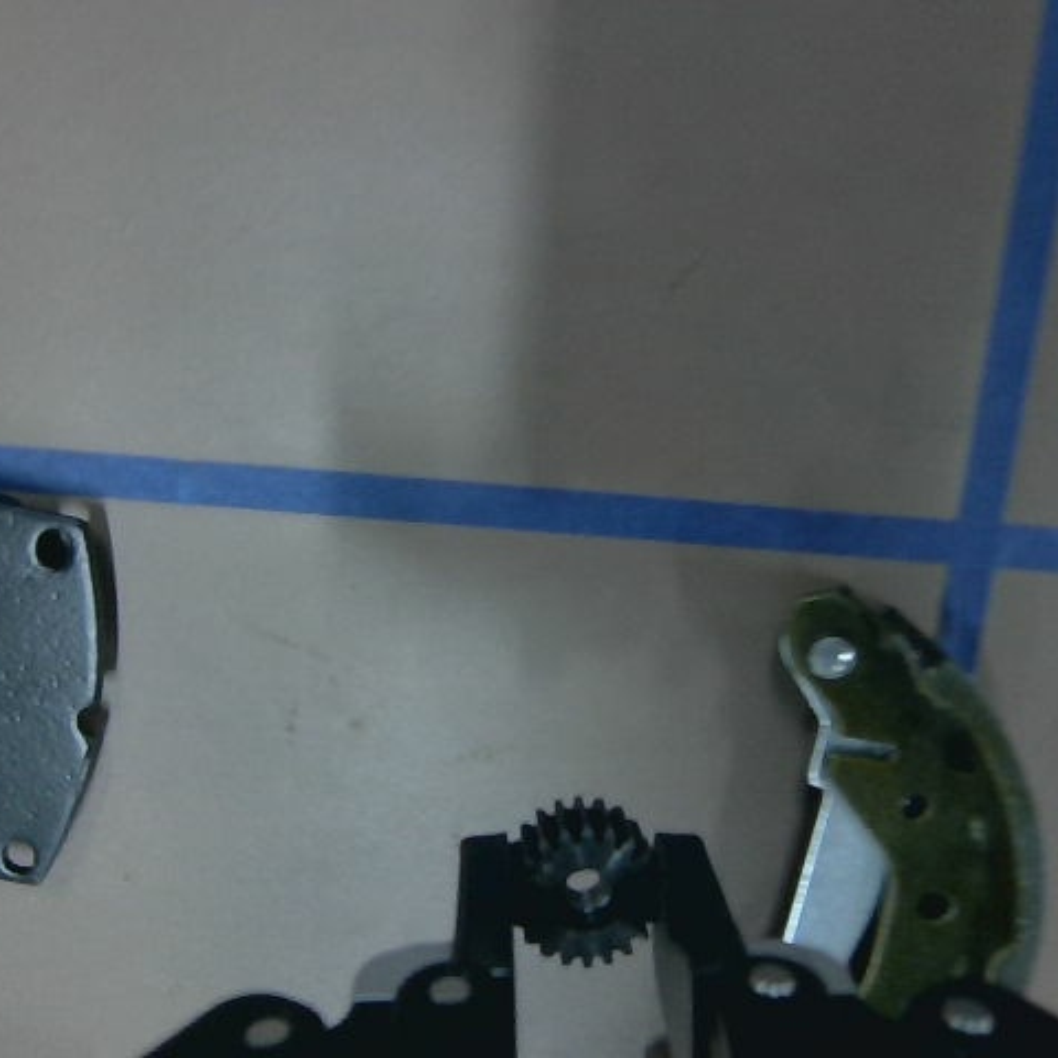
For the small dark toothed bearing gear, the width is 1.7 cm.
